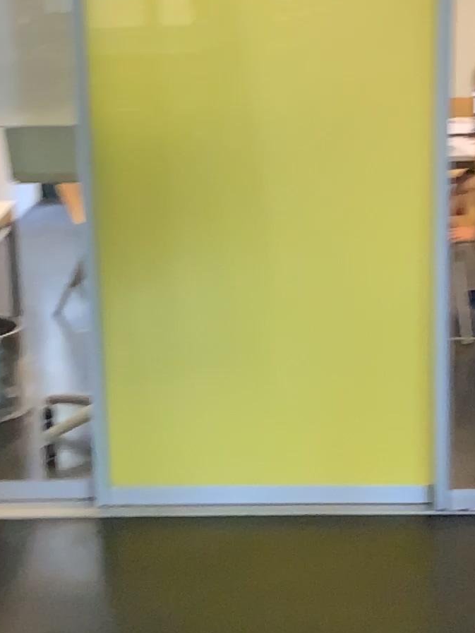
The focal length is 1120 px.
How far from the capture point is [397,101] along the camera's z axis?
315cm

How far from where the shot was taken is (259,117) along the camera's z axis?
3.18m

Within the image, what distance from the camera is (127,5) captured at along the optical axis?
3.08 m

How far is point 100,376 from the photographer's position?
3.43 meters

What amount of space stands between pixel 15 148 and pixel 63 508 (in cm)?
122

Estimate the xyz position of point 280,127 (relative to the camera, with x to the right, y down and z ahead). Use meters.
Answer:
(0.12, -0.54, 3.19)

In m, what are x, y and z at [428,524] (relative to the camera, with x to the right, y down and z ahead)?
(0.55, 0.60, 3.40)

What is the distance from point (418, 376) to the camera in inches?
133

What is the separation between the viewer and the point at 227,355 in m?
3.41

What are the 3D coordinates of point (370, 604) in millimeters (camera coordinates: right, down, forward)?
(339, 731, 3018)

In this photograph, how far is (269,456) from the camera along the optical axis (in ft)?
11.5

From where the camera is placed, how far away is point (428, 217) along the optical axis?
10.5 ft

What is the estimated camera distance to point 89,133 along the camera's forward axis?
3.18 meters
